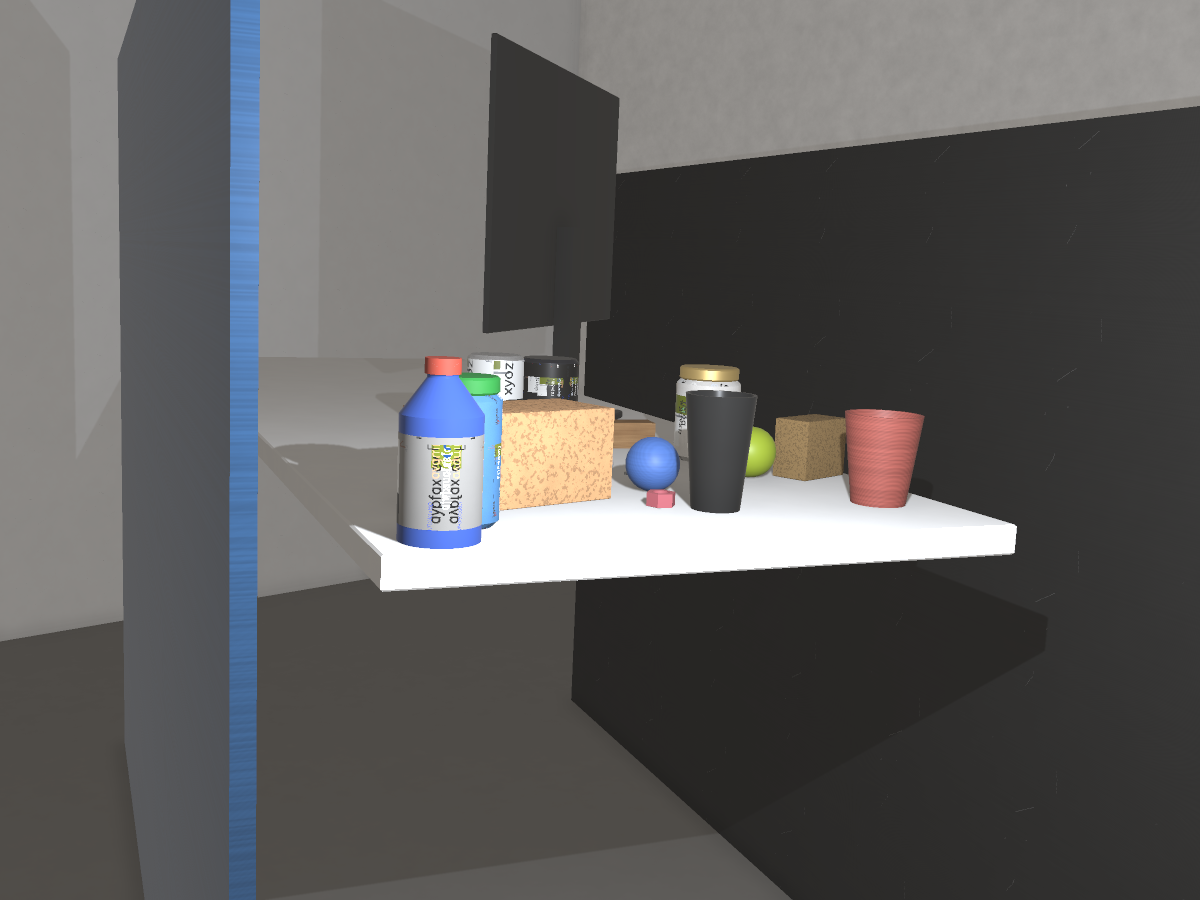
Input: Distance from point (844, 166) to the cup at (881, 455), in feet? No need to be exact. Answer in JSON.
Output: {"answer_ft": 3}
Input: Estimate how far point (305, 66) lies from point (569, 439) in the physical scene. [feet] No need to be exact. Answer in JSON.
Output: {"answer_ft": 10}
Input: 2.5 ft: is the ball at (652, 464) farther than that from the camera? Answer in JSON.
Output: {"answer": true}
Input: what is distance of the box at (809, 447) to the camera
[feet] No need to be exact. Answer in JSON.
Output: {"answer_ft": 5}
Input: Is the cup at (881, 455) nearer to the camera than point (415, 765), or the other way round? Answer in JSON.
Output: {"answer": "cup at (881, 455)"}
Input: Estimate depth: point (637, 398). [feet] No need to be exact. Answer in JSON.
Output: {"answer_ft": 9}
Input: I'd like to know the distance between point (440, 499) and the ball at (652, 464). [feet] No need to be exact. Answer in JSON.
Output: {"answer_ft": 1}
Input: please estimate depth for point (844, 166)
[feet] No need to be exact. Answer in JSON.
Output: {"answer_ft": 7}
